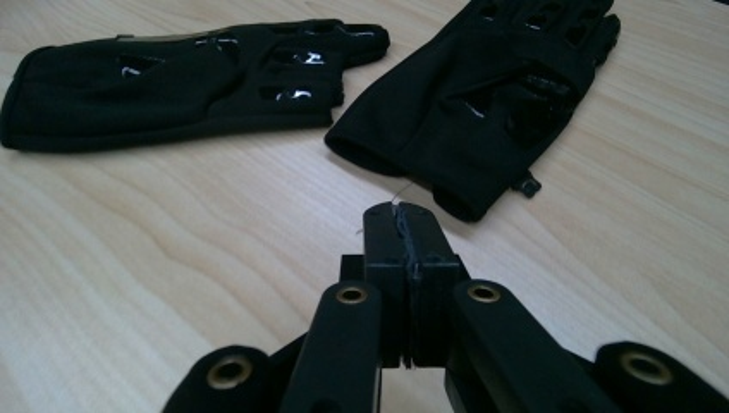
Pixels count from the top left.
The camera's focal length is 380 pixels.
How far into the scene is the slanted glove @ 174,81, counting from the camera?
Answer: The slanted glove @ 174,81 has a depth from the camera of 8.3 inches.
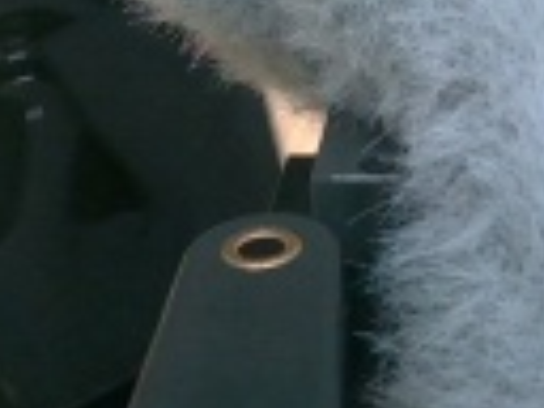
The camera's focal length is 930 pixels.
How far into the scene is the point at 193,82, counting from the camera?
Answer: The point at 193,82 has a depth from the camera of 11.3 inches.
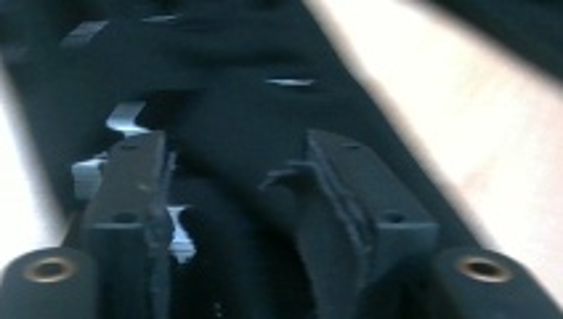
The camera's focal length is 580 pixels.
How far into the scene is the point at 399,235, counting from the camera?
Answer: The point at 399,235 has a depth from the camera of 3.2 inches.
